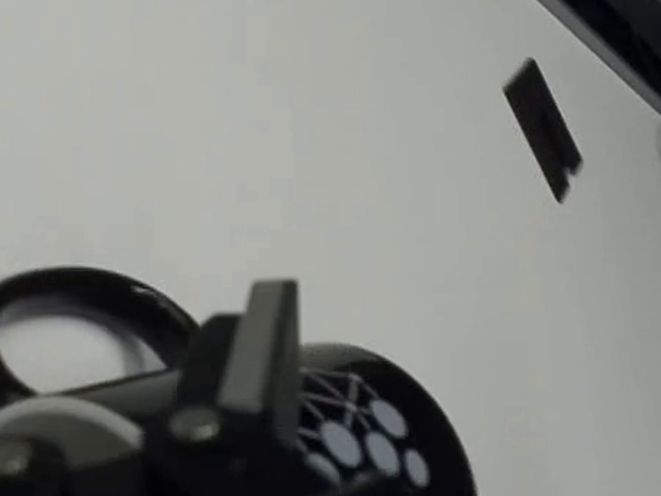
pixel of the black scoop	Not found
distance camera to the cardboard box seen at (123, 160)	Not visible
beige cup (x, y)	Beige cup not found
